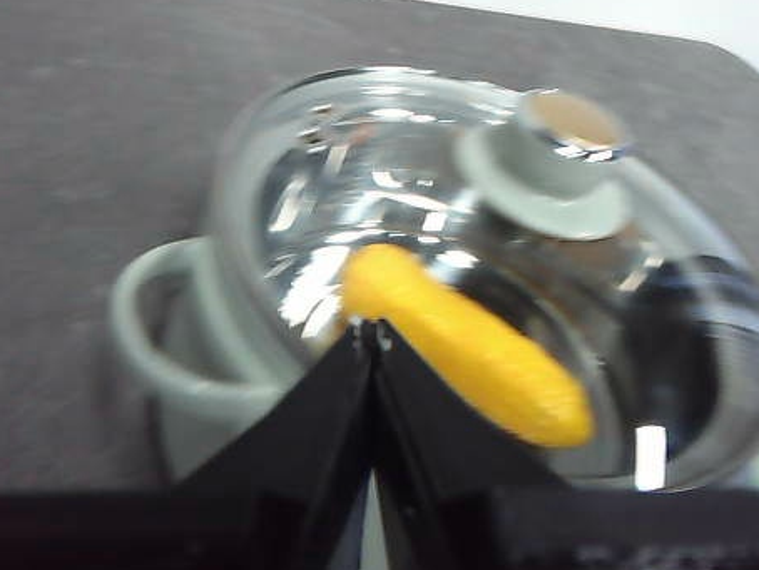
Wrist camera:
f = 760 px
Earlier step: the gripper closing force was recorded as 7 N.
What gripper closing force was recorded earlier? 7 N
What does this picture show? A dark gripper holds a yellow, corn-like object in front of a pale green pot with a clear lid.
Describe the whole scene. A pale green pot with a looped handle sits on a dark grey surface, with a shiny see-through lid tilted over it. A black gripper reaches in from the bottom of the view, and its tips are at a yellow object that looks like an ear of corn. The picture is somewhat blurry, and a bright white area shows at the top right.
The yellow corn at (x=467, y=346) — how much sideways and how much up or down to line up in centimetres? 4 right / 11 down
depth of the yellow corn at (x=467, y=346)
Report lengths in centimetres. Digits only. 33
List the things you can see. A yellow corn-like object, a pale green pot, a clear lid with a knob, a black gripper and a dark grey surface.
